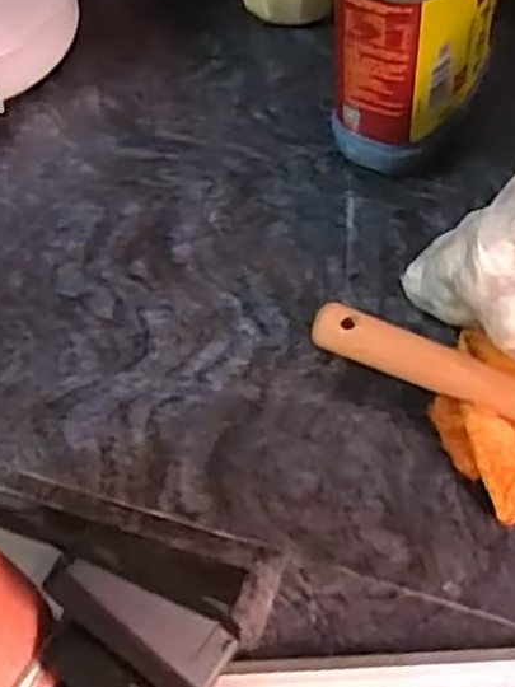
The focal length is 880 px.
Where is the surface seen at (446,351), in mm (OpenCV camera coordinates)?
(94, 4, 436)

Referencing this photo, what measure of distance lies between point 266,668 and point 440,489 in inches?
4.67

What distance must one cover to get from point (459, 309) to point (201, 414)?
0.482 ft

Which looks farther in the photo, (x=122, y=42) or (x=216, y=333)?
(x=122, y=42)

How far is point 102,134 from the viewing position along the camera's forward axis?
58.5 cm

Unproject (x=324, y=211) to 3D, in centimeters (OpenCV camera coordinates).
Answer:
(4.1, -8.1, 53.7)

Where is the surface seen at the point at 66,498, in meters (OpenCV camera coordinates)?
(-0.094, 0.076, 0.454)

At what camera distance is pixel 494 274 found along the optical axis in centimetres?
40.4

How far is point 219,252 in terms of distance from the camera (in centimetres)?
52.8

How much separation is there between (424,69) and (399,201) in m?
0.090

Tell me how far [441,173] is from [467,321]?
0.399ft

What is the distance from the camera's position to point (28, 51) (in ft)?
1.908

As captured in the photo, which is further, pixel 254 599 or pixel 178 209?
pixel 178 209

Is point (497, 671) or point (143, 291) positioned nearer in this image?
point (497, 671)

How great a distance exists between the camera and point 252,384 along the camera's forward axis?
0.477m

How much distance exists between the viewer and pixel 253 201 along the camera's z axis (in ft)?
1.790

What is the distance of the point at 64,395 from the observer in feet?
1.592

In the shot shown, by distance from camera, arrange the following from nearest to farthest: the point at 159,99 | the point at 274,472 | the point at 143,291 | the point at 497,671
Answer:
the point at 497,671 → the point at 274,472 → the point at 143,291 → the point at 159,99

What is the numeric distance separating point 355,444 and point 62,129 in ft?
0.974

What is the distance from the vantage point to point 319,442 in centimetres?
45.9

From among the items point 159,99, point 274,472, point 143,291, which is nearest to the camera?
point 274,472

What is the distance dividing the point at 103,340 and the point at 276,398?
0.343 ft

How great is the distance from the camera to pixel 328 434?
46.1cm
